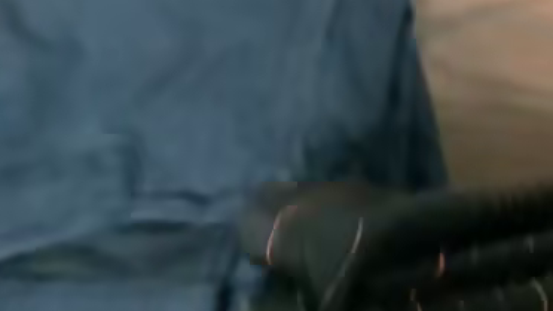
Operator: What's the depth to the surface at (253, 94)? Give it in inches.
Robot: 9.3 inches.
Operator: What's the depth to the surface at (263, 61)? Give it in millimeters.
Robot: 233 millimeters.
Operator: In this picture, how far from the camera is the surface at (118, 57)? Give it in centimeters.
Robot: 26.8 centimeters.
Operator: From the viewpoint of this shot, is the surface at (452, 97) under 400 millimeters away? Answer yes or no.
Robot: Yes.
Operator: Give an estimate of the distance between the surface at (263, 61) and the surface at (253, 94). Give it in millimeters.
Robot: 17 millimeters.
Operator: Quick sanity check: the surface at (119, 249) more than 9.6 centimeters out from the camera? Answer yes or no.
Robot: Yes.
